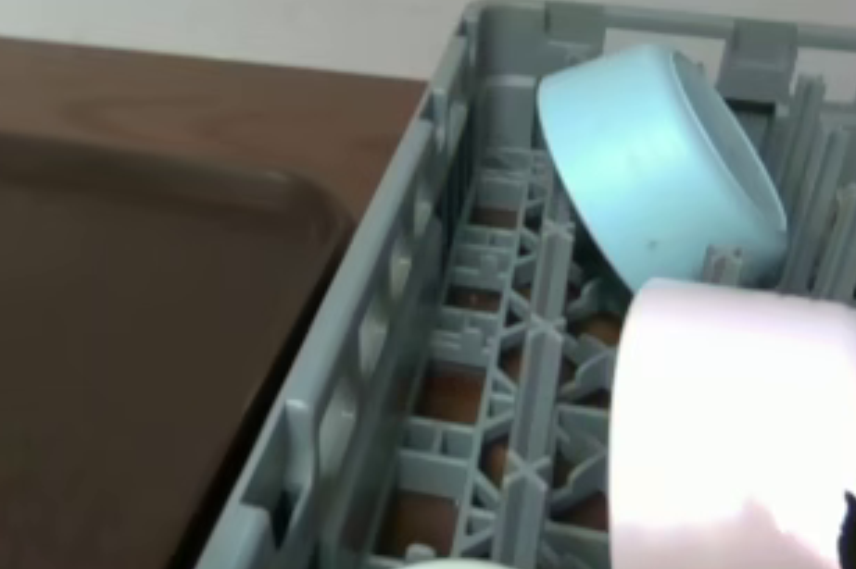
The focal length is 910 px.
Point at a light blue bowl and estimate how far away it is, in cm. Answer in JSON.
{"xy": [648, 142], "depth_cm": 31.8}
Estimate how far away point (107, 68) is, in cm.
63.6
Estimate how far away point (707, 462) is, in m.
0.175
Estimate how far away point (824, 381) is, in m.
0.185
